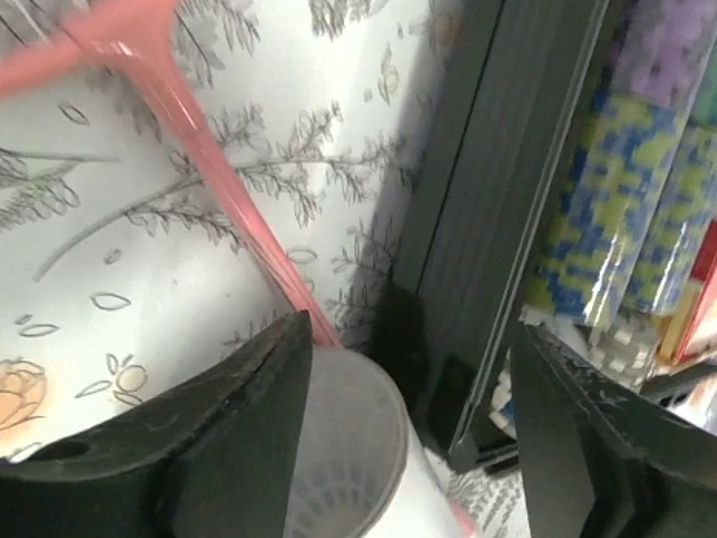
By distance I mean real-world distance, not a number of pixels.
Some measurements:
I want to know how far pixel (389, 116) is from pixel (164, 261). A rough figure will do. 0.08 m
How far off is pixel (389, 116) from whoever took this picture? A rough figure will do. 0.20 m
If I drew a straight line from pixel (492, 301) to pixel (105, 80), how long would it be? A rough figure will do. 0.11 m
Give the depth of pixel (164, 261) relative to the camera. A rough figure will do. 0.17 m
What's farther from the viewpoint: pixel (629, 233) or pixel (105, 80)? pixel (629, 233)
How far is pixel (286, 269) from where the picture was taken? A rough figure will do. 0.19 m
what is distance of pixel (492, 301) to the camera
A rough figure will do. 0.19 m
